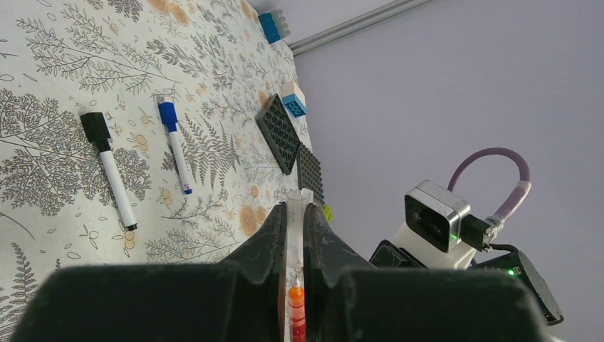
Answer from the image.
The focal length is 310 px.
[request] How far away does the point at (114, 195) sit from the point where this was shot?
[reply] 0.259 metres.
[request] Distance from camera: which is greater, the point at (70, 58) or the point at (371, 48)?
[reply] The point at (371, 48).
[request] What's the z-distance of the point at (331, 155) from the camera?
[reply] 0.847 metres.
[request] Which of the point at (63, 114) or the point at (477, 163) is the shorter distance from the camera?
[reply] The point at (63, 114).
